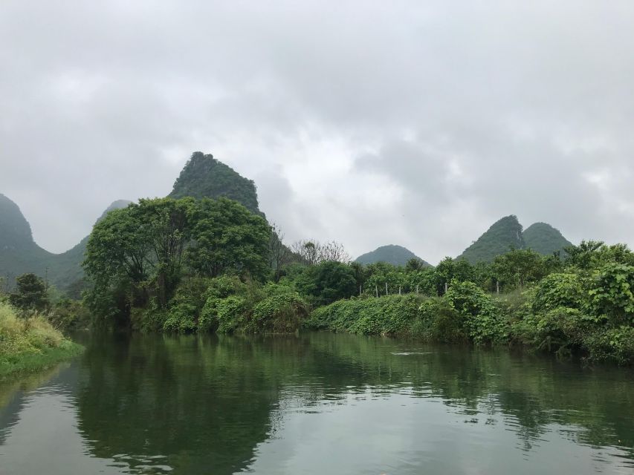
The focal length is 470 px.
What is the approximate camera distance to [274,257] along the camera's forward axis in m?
62.6

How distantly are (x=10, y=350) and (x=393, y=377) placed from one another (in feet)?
36.9

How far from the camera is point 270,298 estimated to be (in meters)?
35.2

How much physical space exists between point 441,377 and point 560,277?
7.98 metres

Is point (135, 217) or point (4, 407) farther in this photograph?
point (135, 217)

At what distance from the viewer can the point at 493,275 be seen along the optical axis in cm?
3306

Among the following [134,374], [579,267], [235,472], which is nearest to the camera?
[235,472]

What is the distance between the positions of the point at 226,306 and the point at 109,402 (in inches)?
1100

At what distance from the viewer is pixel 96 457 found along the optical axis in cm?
602

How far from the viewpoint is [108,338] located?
33156 mm

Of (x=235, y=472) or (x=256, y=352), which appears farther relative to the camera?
(x=256, y=352)

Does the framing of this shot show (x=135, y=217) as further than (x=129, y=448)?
Yes

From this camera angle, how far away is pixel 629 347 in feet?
42.5

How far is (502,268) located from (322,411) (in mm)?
25859

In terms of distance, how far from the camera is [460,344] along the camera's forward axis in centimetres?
2184

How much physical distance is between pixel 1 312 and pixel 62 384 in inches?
207

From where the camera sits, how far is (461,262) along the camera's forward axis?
111 feet

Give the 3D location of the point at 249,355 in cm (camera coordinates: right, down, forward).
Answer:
(-265, 465, 1847)

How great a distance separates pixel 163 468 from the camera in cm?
555

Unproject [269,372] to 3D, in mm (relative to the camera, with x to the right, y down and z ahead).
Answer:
(-1360, 3879, 13469)

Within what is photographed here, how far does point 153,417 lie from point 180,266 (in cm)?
3708

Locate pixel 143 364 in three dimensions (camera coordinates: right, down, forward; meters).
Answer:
(-5.87, 4.30, 15.98)

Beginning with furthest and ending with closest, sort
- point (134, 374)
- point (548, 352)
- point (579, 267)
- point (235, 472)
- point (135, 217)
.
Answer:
1. point (135, 217)
2. point (579, 267)
3. point (548, 352)
4. point (134, 374)
5. point (235, 472)
